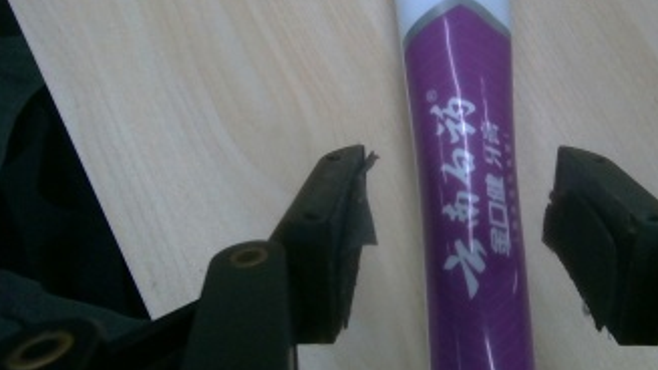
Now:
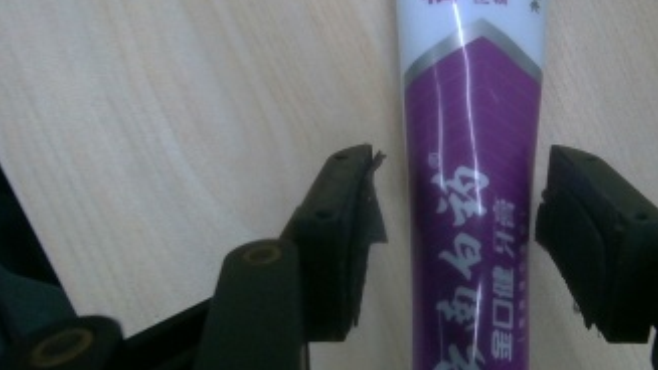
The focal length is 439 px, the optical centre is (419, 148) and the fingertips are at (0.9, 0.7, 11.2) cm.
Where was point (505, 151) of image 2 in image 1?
[487, 85]
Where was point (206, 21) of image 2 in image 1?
[245, 24]
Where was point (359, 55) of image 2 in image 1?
[366, 39]
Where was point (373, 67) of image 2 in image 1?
[377, 48]
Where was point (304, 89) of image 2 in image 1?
[324, 70]
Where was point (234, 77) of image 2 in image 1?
[268, 66]
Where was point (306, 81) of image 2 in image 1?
[325, 63]
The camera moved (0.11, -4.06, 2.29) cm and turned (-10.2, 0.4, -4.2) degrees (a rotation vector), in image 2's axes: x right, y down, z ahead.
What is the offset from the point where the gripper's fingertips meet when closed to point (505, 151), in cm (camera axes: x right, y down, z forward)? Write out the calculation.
Match in image 1: (487, 85)
Lens distortion: small
Without the rotation = (487, 85) rotated by (10.2, -0.4, 4.2) degrees = (494, 8)
Parallax in y = 8 - 151 = -143 px
Pixels from centre = 8 - 148 = -140 px
Depth = (focal length × move down - pixels from centre × move ahead) / parallax = (439 × (-4.06) - (-140) × 2.29) / (-143) = (-1782.34 - (-320.6)) / (-143) = -1461.74 / (-143) = 10.2 cm
Right of the camera = (x - centre x) × depth / focal length = (505 - 419) × 10.2 / 439 = 2.0 cm
Down from the camera = (y - centre y) × depth / focal length = (151 - 148) × 10.2 / 439 = 0.1 cm
From the fingertips = (right, down, depth) - fingertips = (2.0, 0.1, 10.2) - (0.9, 0.7, 11.2) = (1.1, -0.6, -1.0) cm
Between the fingers? yes
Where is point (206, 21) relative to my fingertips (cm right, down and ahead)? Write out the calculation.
Match in image 1: (245, 24)
Lens distortion: small
Without the rotation = (245, 24) rotated by (10.2, -0.4, 4.2) degrees = (242, -80)
Parallax in y = -80 - 21 = -101 px
Pixels from centre = -80 - 148 = -228 px
Depth = (focal length × move down - pixels from centre × move ahead) / parallax = (439 × (-4.06) - (-228) × 2.29) / (-101) = (-1782.34 - (-522.12)) / (-101) = -1260.22 / (-101) = 12.5 cm
Right of the camera = (x - centre x) × depth / focal length = (206 - 419) × 12.5 / 439 = -6.1 cm
Down from the camera = (y - centre y) × depth / focal length = (21 - 148) × 12.5 / 439 = -3.6 cm
From the fingertips = (right, down, depth) - fingertips = (-6.1, -3.6, 12.5) - (0.9, 0.7, 11.2) = (-7.0, -4.3, 1.3) cm
Between the fingers? no
